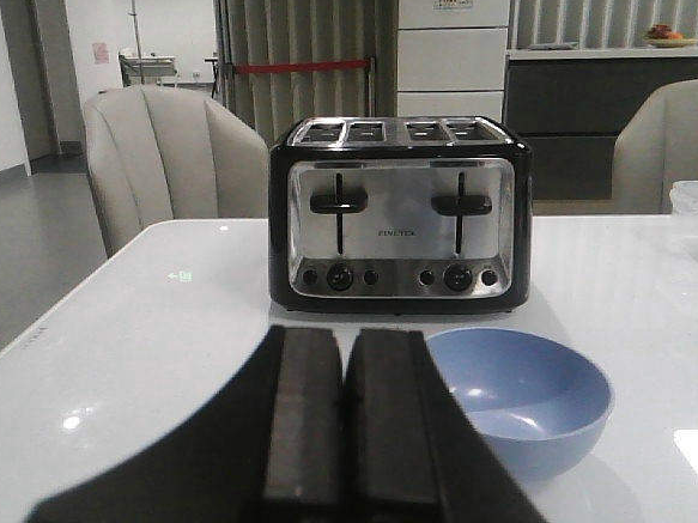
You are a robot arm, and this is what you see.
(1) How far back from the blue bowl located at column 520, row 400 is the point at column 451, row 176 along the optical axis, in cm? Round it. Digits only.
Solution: 10
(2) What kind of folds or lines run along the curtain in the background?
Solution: Vertical pleated folds
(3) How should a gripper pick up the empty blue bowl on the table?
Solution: Grip it gently by the rim and keep it level while lifting.
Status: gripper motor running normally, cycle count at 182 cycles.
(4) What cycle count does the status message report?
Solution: The status message reports a count of 182 cycles.
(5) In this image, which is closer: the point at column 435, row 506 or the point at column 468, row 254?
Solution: point at column 435, row 506
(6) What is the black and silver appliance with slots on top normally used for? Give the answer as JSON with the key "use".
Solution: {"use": "toasting bread"}
